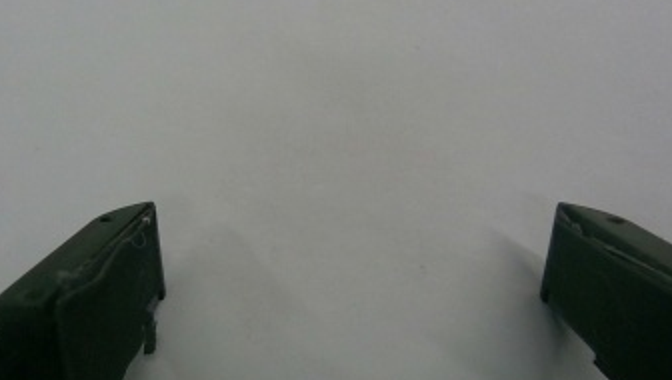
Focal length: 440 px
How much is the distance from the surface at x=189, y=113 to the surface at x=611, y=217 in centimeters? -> about 10.7 centimetres
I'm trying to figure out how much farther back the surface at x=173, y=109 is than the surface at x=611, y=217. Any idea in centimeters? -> about 4.5 centimetres
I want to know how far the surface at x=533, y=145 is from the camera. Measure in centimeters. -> about 12.5 centimetres
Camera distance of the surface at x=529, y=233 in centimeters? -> about 11.2 centimetres
